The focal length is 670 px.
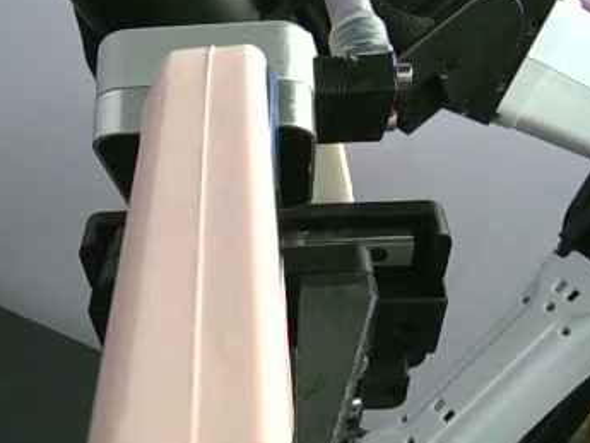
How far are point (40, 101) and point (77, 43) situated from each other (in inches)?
2.89

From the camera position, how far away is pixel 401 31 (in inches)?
9.26

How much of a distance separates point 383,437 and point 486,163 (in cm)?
35.4

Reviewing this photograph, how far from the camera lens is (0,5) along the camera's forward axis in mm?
666

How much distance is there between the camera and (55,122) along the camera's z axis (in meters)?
0.697

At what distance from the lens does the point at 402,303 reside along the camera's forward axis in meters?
0.191

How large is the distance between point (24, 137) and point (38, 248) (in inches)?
4.89

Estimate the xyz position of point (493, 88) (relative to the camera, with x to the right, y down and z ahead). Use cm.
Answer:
(7.7, -5.1, 27.1)

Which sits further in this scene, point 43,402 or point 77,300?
point 77,300

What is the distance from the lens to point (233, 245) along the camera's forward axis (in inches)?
3.05

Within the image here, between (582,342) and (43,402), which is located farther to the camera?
(43,402)

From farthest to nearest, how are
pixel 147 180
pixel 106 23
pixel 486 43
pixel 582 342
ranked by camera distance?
pixel 582 342 → pixel 486 43 → pixel 106 23 → pixel 147 180

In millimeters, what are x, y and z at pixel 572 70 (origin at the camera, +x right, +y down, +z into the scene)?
(114, -62, 292)

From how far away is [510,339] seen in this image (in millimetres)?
427

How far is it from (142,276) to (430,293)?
13.0 centimetres

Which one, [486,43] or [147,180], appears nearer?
[147,180]

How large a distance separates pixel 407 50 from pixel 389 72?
0.102m

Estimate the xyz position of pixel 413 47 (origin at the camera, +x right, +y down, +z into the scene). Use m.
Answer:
(0.039, -0.058, 0.233)

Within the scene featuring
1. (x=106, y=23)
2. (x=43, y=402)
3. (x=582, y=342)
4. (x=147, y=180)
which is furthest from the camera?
(x=43, y=402)

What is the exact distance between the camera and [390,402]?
0.685 ft

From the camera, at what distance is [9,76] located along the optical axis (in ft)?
2.247

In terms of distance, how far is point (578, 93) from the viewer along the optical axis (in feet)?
0.985

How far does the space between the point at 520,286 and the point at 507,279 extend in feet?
0.056
